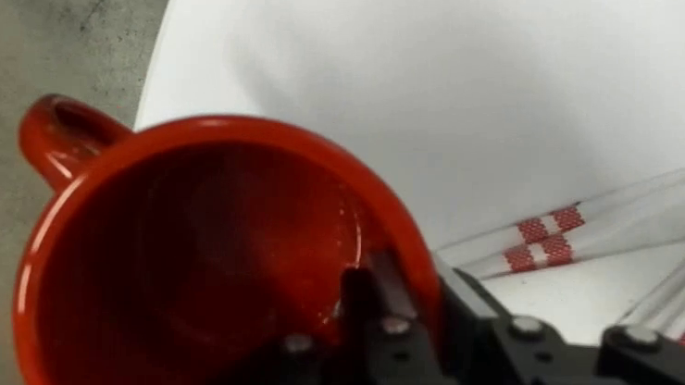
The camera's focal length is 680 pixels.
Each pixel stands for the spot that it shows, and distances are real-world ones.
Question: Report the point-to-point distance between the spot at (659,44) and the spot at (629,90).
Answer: 1.9 cm

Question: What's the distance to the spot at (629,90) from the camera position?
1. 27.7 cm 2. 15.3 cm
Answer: 1.

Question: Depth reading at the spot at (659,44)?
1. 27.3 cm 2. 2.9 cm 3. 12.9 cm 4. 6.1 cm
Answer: 1.

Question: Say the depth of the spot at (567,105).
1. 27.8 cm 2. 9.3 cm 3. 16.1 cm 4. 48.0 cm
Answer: 1.

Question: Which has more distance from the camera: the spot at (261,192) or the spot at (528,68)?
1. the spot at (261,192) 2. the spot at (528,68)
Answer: 2.

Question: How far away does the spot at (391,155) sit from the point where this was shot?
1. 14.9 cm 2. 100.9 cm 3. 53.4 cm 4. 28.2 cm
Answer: 4.

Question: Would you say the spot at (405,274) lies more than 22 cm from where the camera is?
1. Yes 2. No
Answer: 2.

